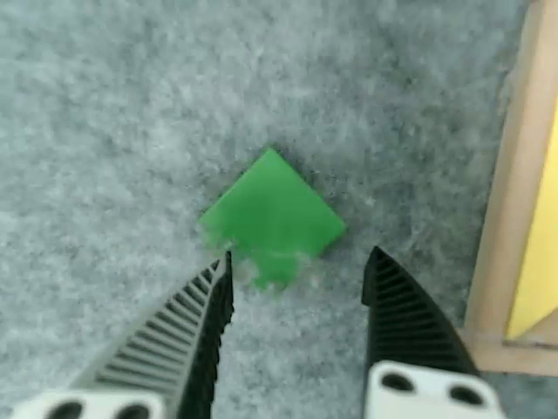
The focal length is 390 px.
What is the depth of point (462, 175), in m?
0.13
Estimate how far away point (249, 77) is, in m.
0.13
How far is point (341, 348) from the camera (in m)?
0.15
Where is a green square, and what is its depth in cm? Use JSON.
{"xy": [272, 219], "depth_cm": 13.1}
